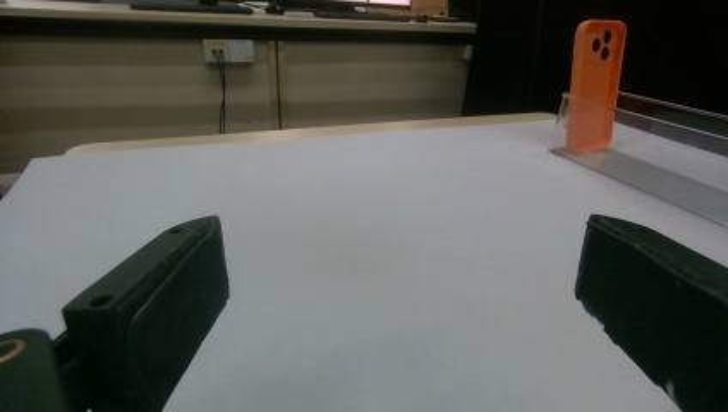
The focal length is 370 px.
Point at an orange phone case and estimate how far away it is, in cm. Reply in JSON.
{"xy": [600, 38], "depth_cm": 44.0}
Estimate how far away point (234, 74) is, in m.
1.38
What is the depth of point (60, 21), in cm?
110.1
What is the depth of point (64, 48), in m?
1.14
